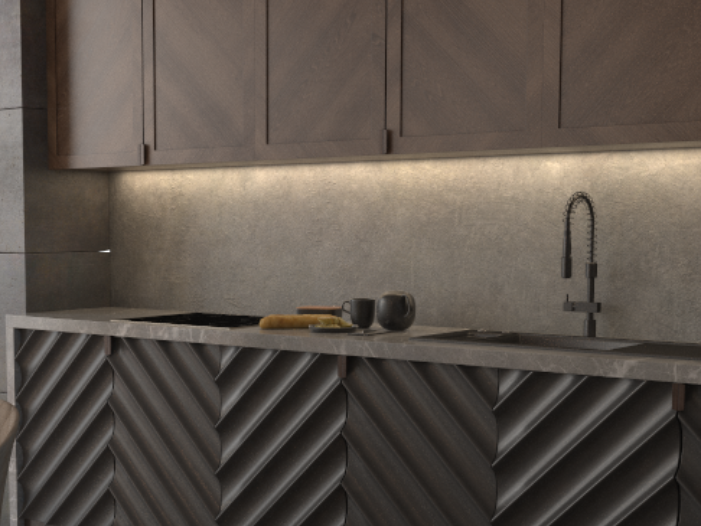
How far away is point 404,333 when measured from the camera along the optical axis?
4353 millimetres

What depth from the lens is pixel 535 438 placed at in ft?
12.4

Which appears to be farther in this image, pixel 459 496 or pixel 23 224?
pixel 23 224

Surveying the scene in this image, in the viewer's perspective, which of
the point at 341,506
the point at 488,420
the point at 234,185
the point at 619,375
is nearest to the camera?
the point at 619,375

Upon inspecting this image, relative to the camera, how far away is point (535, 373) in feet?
12.3

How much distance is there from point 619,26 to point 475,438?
127cm

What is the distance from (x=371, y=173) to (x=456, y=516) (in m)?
1.42

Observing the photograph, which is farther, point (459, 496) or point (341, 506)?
point (341, 506)

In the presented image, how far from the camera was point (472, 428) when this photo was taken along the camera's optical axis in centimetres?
389

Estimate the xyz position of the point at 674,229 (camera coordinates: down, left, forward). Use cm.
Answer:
(-10, -100, 413)

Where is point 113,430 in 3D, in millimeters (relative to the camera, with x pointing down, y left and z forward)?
(643, 911, 4818)

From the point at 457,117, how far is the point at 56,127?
1.91 meters

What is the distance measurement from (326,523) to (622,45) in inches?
69.6

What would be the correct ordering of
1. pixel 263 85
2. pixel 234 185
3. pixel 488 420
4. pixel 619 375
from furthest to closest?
pixel 234 185 → pixel 263 85 → pixel 488 420 → pixel 619 375

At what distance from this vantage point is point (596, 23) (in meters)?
3.89

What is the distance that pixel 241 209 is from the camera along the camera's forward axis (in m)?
5.14

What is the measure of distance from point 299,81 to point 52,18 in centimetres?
133

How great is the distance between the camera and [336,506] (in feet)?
13.8

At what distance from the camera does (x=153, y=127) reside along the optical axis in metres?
4.94

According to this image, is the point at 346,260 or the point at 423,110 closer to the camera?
the point at 423,110

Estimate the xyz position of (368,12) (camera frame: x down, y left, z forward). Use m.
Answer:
(-0.83, -0.05, 4.35)

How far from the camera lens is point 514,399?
3.81m

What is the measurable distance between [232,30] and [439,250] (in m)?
1.10
